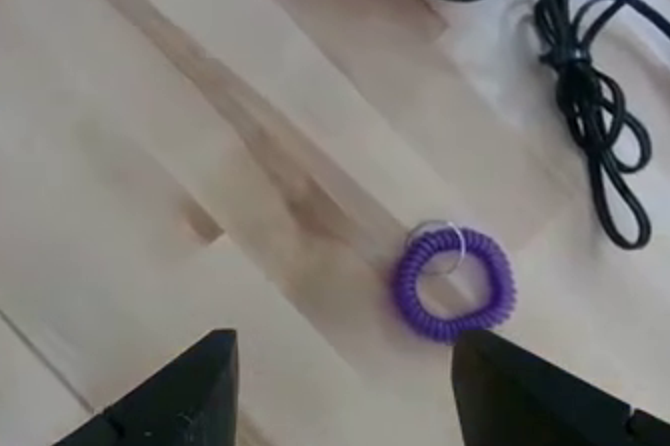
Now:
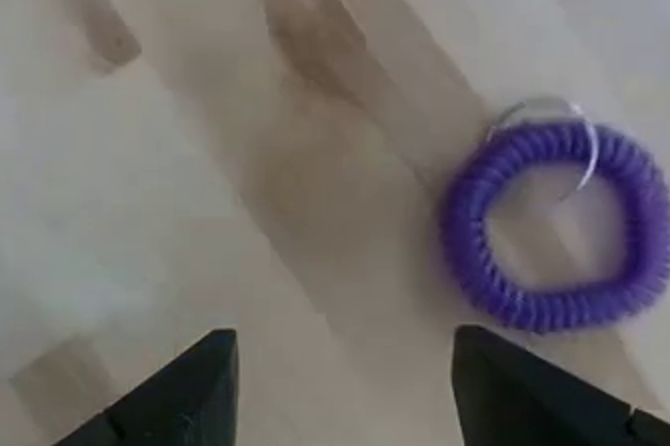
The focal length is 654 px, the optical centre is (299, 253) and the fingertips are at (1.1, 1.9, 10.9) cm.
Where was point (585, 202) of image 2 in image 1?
[465, 269]
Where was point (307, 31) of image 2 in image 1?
[305, 204]
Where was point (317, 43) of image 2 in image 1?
[311, 209]
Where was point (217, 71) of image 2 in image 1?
[262, 233]
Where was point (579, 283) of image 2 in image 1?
[470, 312]
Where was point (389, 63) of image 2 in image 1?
[350, 213]
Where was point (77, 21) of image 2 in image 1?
[186, 220]
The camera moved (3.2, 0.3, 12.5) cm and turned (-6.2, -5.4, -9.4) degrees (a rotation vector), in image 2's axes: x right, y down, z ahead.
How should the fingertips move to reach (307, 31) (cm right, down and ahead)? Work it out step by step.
Same point in image 1: (305, 204)
Lens distortion: small
Without the rotation = (305, 204) rotated by (6.2, 5.4, 9.4) degrees = (381, 139)
Parallax in y = 139 − 31 = 108 px
Pixels from centre = 139 − 253 = -114 px
Depth = (focal length × move down − pixels from centre × move ahead) ÷ parallax = (654 × 0.3 − (-114) × 12.5) ÷ 108 = (196.2 − (-1425)) ÷ 108 = 1621.2 ÷ 108 = 15.0 cm
Right of the camera = (x − centre x) × depth ÷ focal length = (307 − 299) × 15.0 ÷ 654 = 0.2 cm
Down from the camera = (y − centre y) × depth ÷ focal length = (31 − 253) × 15.0 ÷ 654 = -5.1 cm
From the fingertips = (right, down, depth) − fingertips = (0.2, -5.1, 15.0) − (1.1, 1.9, 10.9) = (-0.9, -7.0, 4.1) cm
Between the fingers? no
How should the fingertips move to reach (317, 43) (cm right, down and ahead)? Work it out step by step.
Same point in image 1: (311, 209)
Lens distortion: small
Without the rotation = (311, 209) rotated by (6.2, 5.4, 9.4) degrees = (386, 145)
Parallax in y = 145 − 43 = 102 px
Pixels from centre = 145 − 253 = -108 px
Depth = (focal length × move down − pixels from centre × move ahead) ÷ parallax = (654 × 0.3 − (-108) × 12.5) ÷ 102 = (196.2 − (-1350)) ÷ 102 = 1546.2 ÷ 102 = 15.2 cm
Right of the camera = (x − centre x) × depth ÷ focal length = (317 − 299) × 15.2 ÷ 654 = 0.4 cm
Down from the camera = (y − centre y) × depth ÷ focal length = (43 − 253) × 15.2 ÷ 654 = -4.9 cm
From the fingertips = (right, down, depth) − fingertips = (0.4, -4.9, 15.2) − (1.1, 1.9, 10.9) = (-0.7, -6.8, 4.3) cm
Between the fingers? no
